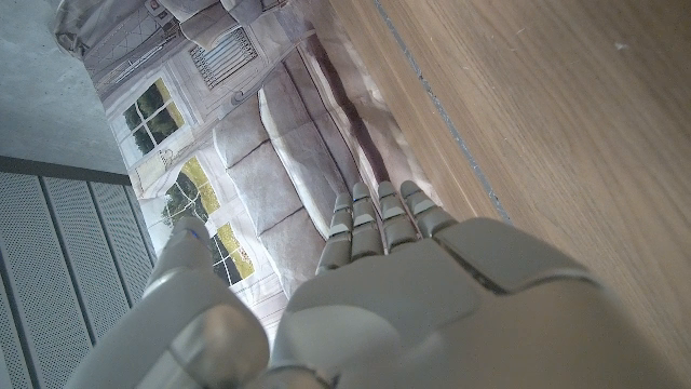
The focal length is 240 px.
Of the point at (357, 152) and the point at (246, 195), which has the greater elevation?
point at (246, 195)
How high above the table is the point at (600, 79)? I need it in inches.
0.0
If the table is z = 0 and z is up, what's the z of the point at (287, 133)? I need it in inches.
10.3
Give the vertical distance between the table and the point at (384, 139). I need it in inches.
2.0
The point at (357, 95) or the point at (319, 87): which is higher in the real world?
point at (319, 87)
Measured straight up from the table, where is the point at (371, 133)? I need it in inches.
2.9
